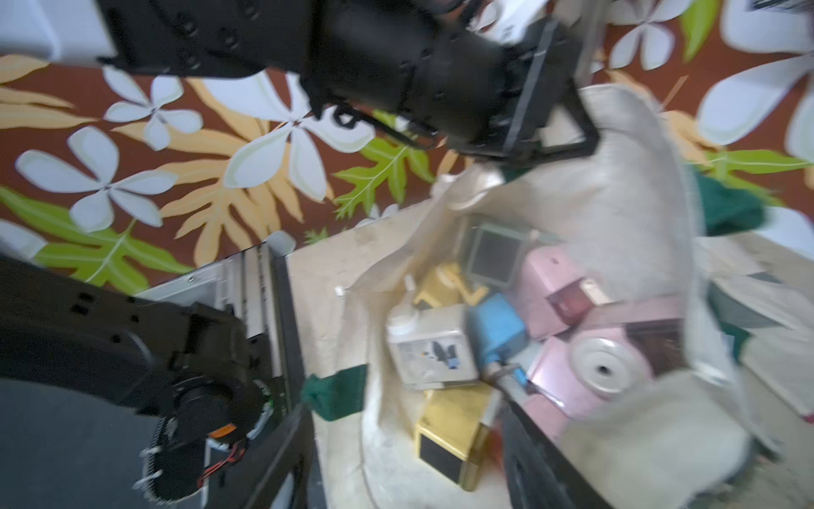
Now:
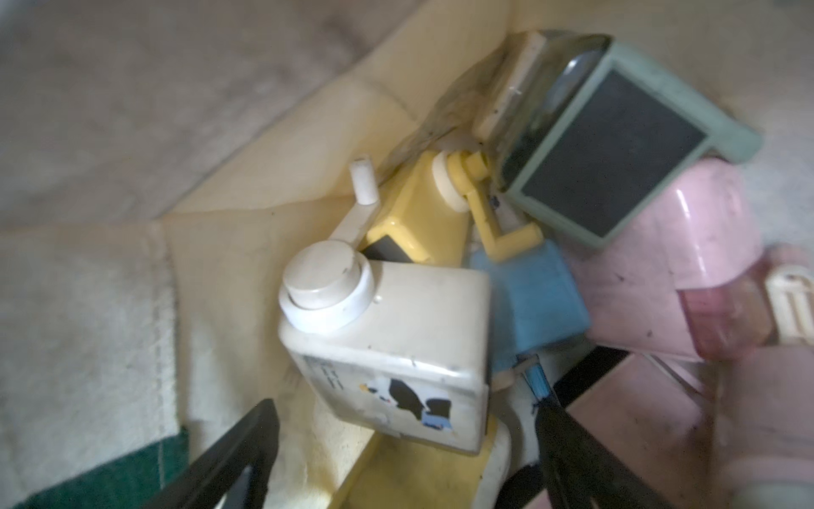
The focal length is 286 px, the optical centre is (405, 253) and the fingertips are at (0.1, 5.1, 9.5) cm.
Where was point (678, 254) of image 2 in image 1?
[538, 283]
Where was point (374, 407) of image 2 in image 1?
[428, 366]
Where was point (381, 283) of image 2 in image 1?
[423, 316]
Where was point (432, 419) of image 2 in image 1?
[451, 362]
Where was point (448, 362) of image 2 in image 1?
[450, 328]
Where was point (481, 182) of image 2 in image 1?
[459, 274]
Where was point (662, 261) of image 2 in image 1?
[540, 287]
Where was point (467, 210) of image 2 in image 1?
[455, 286]
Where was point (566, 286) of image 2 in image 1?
[510, 312]
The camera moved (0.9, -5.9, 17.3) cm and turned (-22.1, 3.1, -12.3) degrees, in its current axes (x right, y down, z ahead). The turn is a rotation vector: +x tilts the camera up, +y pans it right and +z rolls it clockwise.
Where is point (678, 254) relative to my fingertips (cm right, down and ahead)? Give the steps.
In image 1: (538, 283)
Lens distortion: small
With the camera's turn undone = (538, 283) rotated by (22.1, -3.1, 12.3) degrees = (524, 198)
Disparity in x = 524 − 678 = -154 px
Pixels from centre = 524 − 405 = 119 px
Depth = (focal length × move right − pixels from centre × move ahead) ÷ disparity = (286 × 0.9 − 119 × 17.3) ÷ (-154) = (257.4 − 2058.7) ÷ (-154) = -1801.3 ÷ (-154) = 11.7 cm
Right of the camera = (x − centre x) × depth ÷ focal length = (678 − 405) × 11.7 ÷ 286 = 11.2 cm
Down from the camera = (y − centre y) × depth ÷ focal length = (254 − 253) × 11.7 ÷ 286 = 0.0 cm
Offset = (right, down, depth) − fingertips = (11.2, 0.0, 11.7) − (0.1, 5.1, 9.5) = (11.1, -5.1, 2.2) cm
Between the fingers? no
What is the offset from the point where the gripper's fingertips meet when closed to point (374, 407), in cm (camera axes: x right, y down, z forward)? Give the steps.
In image 1: (428, 366)
Lens distortion: small
With the camera's turn undone = (428, 366) rotated by (22.1, -3.1, 12.3) degrees = (400, 251)
Disparity in y = 251 − 407 = -156 px
Pixels from centre = 251 − 253 = -2 px
Depth = (focal length × move down − pixels from centre × move ahead) ÷ disparity = (286 × (-5.9) − (-2) × 17.3) ÷ (-156) = (-1687.4 − (-34.6)) ÷ (-156) = -1652.8 ÷ (-156) = 10.6 cm
Right of the camera ≈ -1.1 cm
Down from the camera ≈ 5.3 cm
Offset = (right, down, depth) − fingertips = (-1.1, 5.3, 10.6) − (0.1, 5.1, 9.5) = (-1.2, 0.2, 1.1) cm
Between the fingers? maybe
